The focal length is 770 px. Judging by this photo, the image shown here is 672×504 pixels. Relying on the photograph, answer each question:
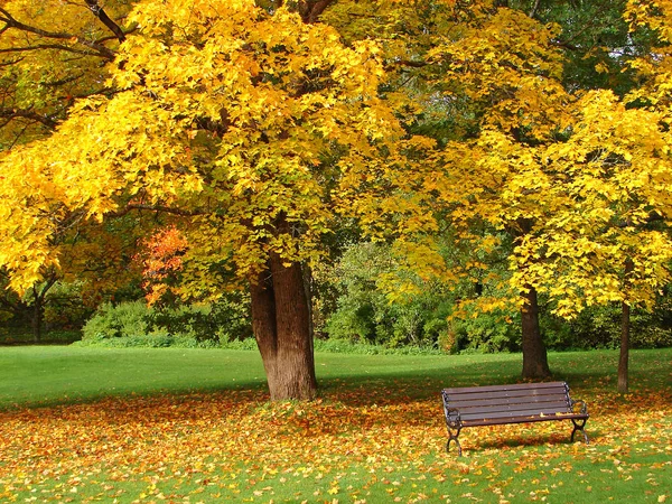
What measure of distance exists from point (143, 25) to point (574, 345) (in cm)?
2065

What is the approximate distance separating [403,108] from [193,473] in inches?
301

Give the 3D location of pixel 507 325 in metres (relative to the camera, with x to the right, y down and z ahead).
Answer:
(6.07, 2.59, 27.05)

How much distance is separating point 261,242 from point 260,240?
234 millimetres

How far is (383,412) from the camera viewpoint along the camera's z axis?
13.7 meters

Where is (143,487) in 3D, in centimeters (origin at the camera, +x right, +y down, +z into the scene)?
(-214, 262, 852)

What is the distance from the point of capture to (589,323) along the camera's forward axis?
87.2ft

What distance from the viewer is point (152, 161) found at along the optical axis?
32.8 feet

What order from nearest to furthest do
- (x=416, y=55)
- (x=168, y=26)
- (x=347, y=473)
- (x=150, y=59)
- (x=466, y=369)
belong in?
(x=347, y=473)
(x=150, y=59)
(x=168, y=26)
(x=416, y=55)
(x=466, y=369)

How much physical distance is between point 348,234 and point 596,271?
266 inches

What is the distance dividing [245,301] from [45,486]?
12080 millimetres

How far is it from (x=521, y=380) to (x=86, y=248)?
9.61 meters

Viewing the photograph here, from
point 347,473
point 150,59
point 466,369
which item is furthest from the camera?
point 466,369

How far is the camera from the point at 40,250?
10195 mm

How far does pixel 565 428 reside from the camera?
11008 millimetres

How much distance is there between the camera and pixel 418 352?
1136 inches

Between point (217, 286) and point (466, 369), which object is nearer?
point (217, 286)

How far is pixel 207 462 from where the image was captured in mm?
9953

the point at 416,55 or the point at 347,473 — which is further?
the point at 416,55

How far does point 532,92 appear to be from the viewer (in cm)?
1338

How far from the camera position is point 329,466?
9.08 metres

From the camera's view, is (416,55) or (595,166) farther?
(416,55)

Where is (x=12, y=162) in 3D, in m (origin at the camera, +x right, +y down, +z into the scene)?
(-4.49, -1.24, 10.65)
